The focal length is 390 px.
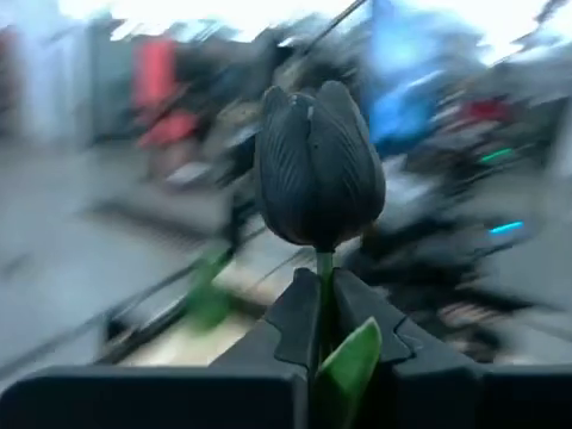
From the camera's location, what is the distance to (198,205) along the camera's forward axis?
411.0 cm

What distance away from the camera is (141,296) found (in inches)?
90.97

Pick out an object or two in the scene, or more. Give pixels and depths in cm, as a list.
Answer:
- near-black tulip (319, 161): 10.2 cm
- green leaf (354, 359): 6.5 cm

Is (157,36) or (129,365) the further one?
(157,36)

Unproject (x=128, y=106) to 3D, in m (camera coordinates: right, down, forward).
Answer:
(-1.772, -1.210, 4.329)

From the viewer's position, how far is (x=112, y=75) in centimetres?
423.3

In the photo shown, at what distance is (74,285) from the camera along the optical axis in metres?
2.325

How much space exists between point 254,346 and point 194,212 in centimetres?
389.2

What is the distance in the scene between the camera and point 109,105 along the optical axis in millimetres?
4337

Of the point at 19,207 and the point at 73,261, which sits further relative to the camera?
the point at 19,207

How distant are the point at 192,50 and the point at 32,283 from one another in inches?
113.46

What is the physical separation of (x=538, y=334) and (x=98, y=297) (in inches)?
107.58

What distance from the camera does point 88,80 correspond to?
425.0 centimetres

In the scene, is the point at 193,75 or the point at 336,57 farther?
the point at 193,75

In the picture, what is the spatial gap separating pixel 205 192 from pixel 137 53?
5.466 ft

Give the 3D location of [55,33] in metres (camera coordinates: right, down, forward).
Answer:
(-2.433, -1.904, 4.054)

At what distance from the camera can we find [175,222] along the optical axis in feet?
11.698

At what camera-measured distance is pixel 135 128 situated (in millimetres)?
4394
